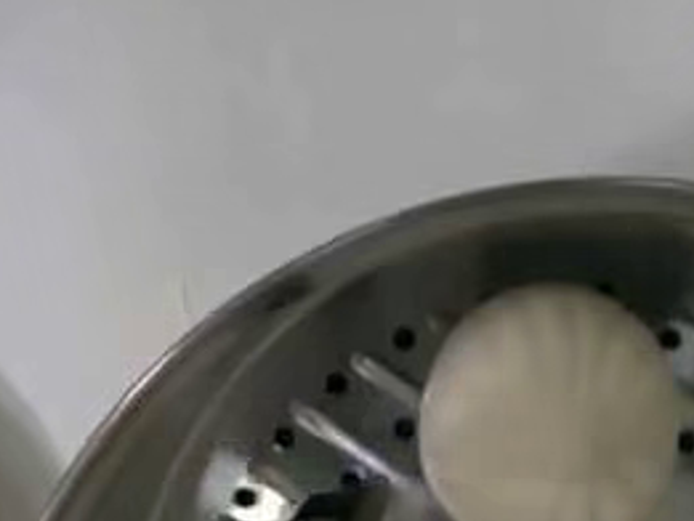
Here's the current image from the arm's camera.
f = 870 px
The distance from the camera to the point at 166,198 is 43.0 cm.
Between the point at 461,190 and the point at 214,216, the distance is 11.6 cm.
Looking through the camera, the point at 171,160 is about 43.0 cm away.
